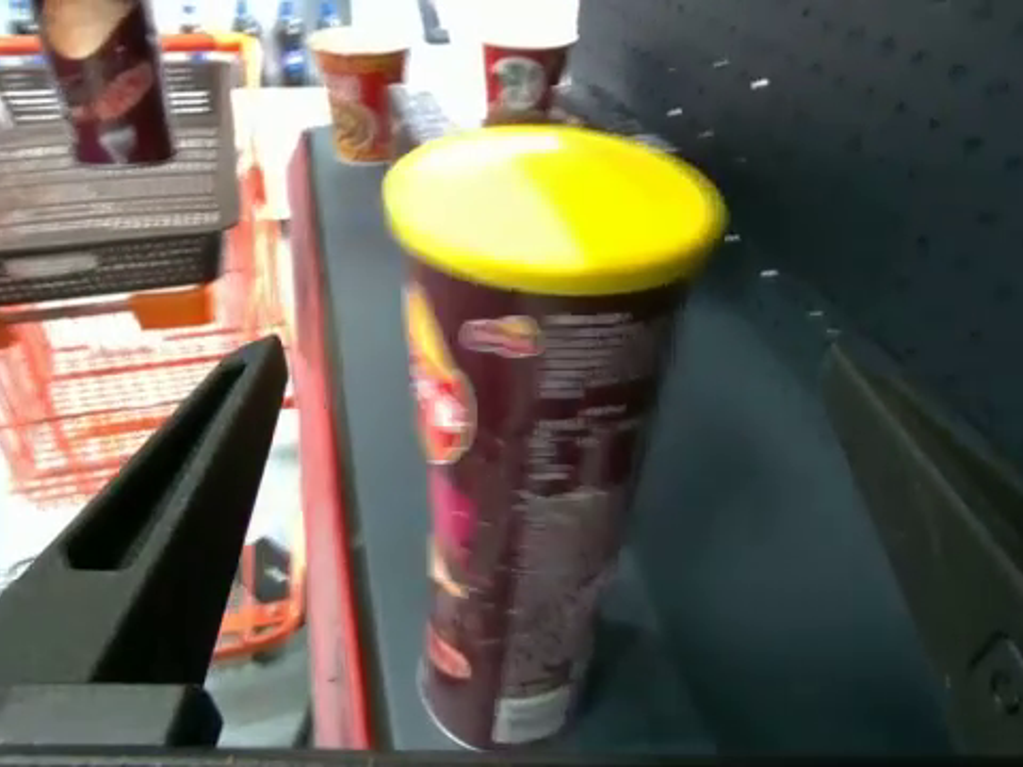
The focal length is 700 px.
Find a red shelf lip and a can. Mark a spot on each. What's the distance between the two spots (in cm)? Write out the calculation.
Red shelf lip: at (333, 627), depth: about 30.2 cm
Can: at (101, 45), depth: about 40.7 cm
Offset in the image plane: about 34.6 cm
Depth offset = 40.7 - 30.2 = 10.5 cm
Total distance = sqrt(offset in the image plane^2 + depth offset^2) = sqrt(34.6^2 + 10.5^2) = 36.2 cm
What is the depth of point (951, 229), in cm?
34.0
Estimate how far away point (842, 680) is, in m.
0.29
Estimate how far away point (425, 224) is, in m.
0.14
